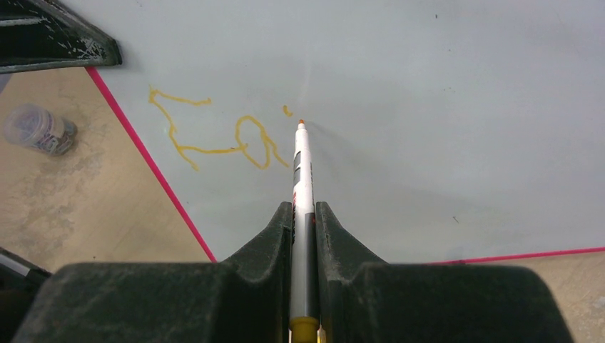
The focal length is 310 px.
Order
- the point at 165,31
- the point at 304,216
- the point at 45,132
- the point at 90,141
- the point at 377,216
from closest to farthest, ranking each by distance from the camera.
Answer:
the point at 304,216 < the point at 165,31 < the point at 377,216 < the point at 45,132 < the point at 90,141

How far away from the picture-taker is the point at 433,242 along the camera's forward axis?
11.37 inches

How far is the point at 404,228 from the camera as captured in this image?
0.28 meters

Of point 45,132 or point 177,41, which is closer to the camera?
point 177,41

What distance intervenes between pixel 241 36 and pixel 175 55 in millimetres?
42

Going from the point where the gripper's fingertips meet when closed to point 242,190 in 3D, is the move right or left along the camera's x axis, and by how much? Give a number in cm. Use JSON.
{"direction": "left", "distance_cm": 5.1}

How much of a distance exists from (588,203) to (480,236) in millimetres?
87

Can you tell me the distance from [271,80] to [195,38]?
48mm

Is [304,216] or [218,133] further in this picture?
[218,133]

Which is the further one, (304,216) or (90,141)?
(90,141)

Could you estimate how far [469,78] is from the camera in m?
0.18

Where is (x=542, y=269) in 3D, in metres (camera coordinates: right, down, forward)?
(0.244, 0.096, 0.319)

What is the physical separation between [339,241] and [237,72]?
0.13m

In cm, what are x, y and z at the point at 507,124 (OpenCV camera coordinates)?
(13.3, -3.5, 20.5)

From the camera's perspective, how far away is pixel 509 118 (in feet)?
0.66

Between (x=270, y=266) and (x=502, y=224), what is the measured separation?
0.27 meters

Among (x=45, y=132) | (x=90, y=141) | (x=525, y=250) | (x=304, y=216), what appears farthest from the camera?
(x=90, y=141)

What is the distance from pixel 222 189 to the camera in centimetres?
24.9

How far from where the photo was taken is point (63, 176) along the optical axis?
437 mm

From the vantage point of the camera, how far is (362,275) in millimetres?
38

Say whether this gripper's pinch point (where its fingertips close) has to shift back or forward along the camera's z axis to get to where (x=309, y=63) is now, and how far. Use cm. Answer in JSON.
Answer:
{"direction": "forward", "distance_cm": 3.0}

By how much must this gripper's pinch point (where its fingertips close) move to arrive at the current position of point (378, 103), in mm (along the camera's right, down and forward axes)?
(46, -61, 46)

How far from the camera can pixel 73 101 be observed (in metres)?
0.47

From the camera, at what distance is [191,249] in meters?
0.38

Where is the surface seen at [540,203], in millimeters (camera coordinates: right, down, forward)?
(193, 22, 255)

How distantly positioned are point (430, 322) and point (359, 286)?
11 mm

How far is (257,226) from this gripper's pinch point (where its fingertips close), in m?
0.14
